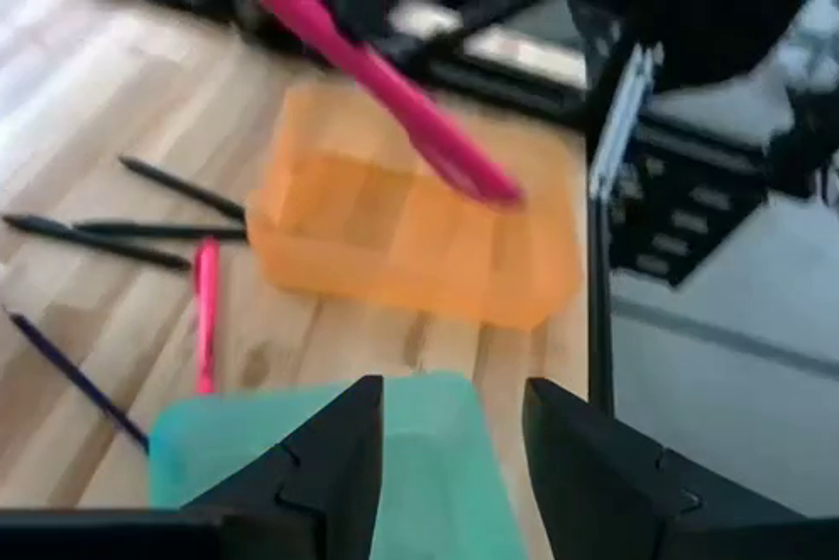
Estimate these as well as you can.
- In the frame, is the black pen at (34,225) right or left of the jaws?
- Left.
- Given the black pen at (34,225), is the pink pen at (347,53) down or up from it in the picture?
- Up.
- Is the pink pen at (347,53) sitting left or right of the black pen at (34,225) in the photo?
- Right.
